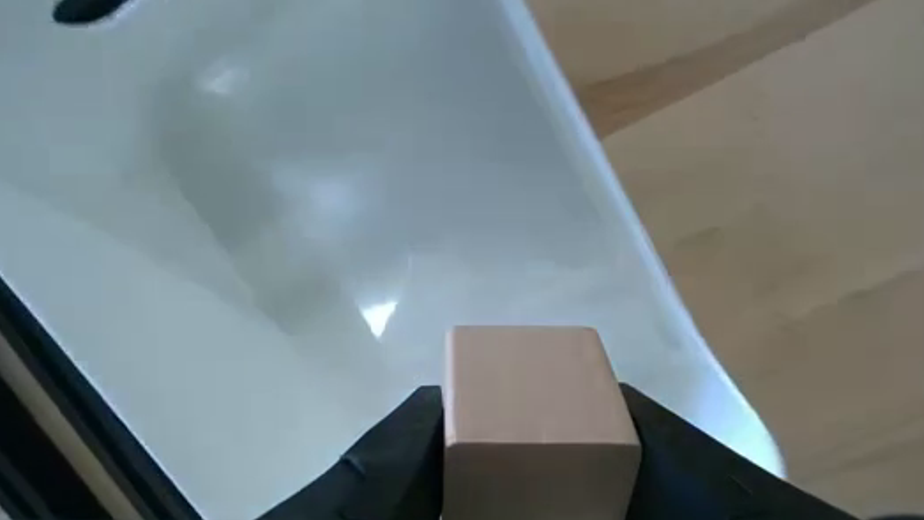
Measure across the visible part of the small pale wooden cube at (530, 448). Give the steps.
True span ≈ 2.8 cm
Endpoints: (446, 448), (640, 448)
Span in pixels = 640 - 446 = 194 px
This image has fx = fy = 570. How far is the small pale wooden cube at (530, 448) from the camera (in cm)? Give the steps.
Depth = focal length × true span / span in pixels = 570 × 2.8 / 194 = 8.2 cm
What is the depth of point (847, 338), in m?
0.204
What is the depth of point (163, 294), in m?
0.182
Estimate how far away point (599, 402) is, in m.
0.091
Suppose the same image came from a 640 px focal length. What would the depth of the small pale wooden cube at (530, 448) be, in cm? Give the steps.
Depth = focal length × true span / span in pixels = 640 × 2.8 / 194 = 9.2 cm
